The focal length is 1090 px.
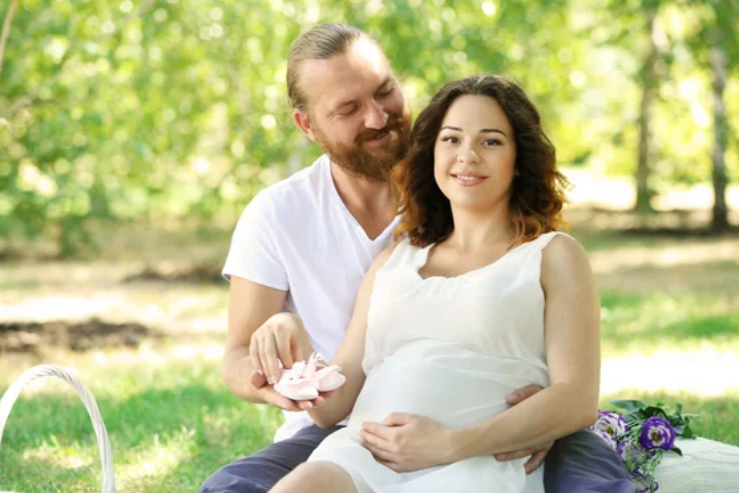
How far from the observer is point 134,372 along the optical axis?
608 cm

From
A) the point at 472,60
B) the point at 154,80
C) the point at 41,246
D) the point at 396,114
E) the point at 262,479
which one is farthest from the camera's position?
the point at 41,246

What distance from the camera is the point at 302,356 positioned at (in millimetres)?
2799

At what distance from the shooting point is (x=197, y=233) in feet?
40.4

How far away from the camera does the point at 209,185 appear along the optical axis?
9381 millimetres

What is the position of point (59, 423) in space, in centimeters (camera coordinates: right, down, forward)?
(-142, 81, 501)

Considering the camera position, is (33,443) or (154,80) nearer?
(33,443)

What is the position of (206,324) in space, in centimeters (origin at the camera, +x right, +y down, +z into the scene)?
(-113, 54, 758)

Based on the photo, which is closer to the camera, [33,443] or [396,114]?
[396,114]

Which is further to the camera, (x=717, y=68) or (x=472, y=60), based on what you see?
(x=717, y=68)

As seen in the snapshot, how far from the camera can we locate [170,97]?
30.6ft

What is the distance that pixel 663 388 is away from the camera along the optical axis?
5.42 metres

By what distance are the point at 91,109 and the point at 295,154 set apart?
1.60 meters

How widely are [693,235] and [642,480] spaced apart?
30.0ft

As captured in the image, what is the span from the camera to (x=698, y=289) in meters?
8.48

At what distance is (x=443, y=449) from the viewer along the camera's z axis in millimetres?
2665

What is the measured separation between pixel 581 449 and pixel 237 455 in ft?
6.37

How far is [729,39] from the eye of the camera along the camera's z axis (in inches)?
252

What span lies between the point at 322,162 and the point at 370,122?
0.33 metres

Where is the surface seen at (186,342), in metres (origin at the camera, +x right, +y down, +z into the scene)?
(-1.18, 0.62, 7.02)

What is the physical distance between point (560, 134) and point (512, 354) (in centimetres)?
1129

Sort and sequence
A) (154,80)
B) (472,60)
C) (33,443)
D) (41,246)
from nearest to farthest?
(33,443)
(472,60)
(154,80)
(41,246)

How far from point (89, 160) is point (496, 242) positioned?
8.45m
